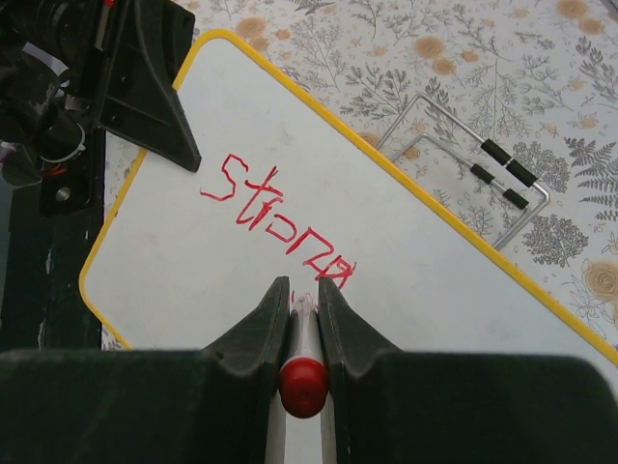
Prompt: Find the depth of the spot at pixel (150, 91).
Response: 10.5 in

Prompt: What depth would a depth sensor at the camera report for the spot at pixel (57, 94)?
Response: 17.5 in

Prompt: how far the spot at pixel (294, 214) from the spot at pixel (150, 91)
Response: 5.4 in

Prompt: Give me the depth of the spot at pixel (466, 24).
Response: 20.6 in

Prompt: the spot at pixel (117, 44) further than 20 in from cam
Response: no

Prompt: Compute the norm of the vector from the spot at pixel (308, 162) to the spot at pixel (256, 165).
Response: 1.5 in

Prompt: How far apart, point to point, are the spot at pixel (57, 94) and the spot at pixel (466, 24)?
Response: 21.2 in

